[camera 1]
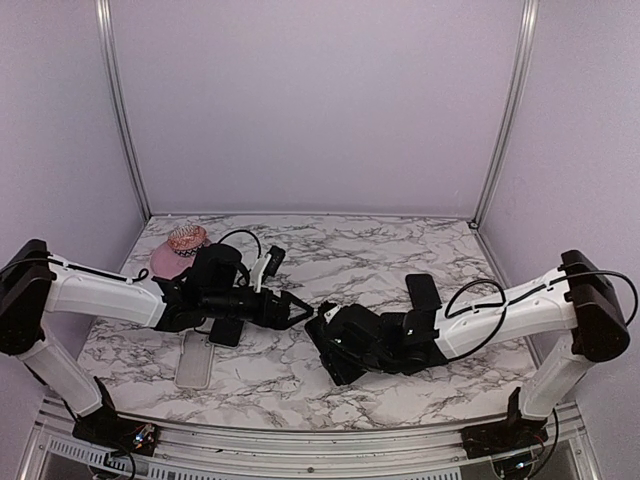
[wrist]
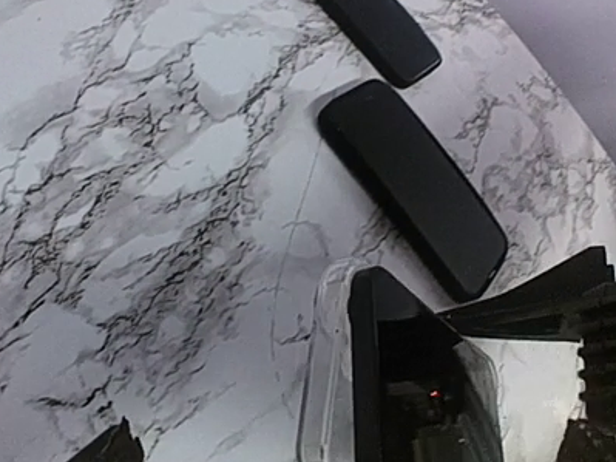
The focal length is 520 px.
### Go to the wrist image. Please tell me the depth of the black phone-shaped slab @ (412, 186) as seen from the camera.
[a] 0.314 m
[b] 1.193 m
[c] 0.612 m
[a] 0.314 m

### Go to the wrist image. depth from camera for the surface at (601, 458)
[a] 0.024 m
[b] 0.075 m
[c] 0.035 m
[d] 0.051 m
[b] 0.075 m

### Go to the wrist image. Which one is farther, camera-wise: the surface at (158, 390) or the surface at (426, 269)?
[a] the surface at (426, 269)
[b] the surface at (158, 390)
[a] the surface at (426, 269)

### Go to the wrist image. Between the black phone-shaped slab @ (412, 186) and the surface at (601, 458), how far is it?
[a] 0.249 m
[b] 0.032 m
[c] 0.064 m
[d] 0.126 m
[a] 0.249 m

